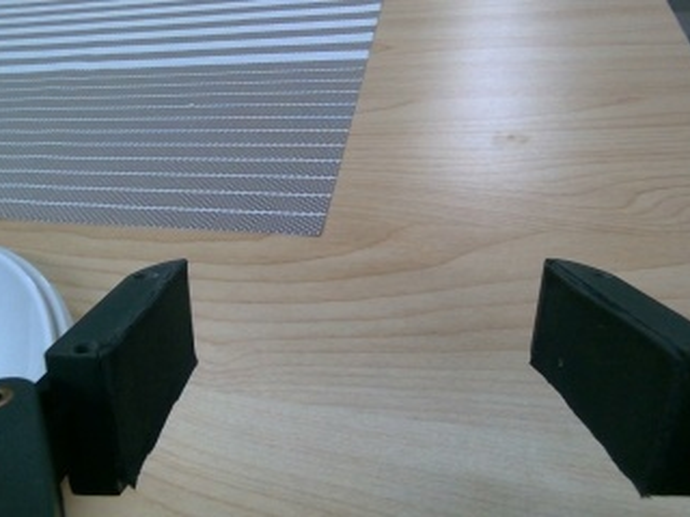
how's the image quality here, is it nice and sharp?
not really, it's a bit soft and grainy, with a bright glare near the top right.
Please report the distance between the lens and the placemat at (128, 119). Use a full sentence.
The camera is separated from the placemat at (128, 119) by 289 millimetres.
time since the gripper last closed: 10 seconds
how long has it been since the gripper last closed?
it's been 10 seconds since the gripper last closed.
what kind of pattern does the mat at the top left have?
it has light stripes running across a grey woven background.
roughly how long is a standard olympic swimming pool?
about 50 metres
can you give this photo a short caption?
open gripper over a wooden table
